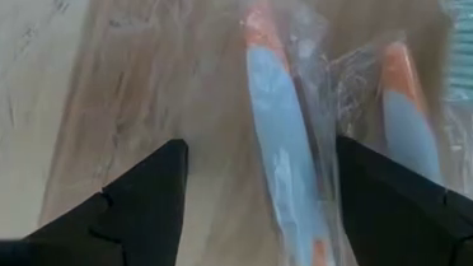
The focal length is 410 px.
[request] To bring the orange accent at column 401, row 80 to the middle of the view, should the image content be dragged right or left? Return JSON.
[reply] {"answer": "left"}
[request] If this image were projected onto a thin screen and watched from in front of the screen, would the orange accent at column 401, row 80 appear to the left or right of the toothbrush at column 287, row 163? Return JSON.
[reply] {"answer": "right"}
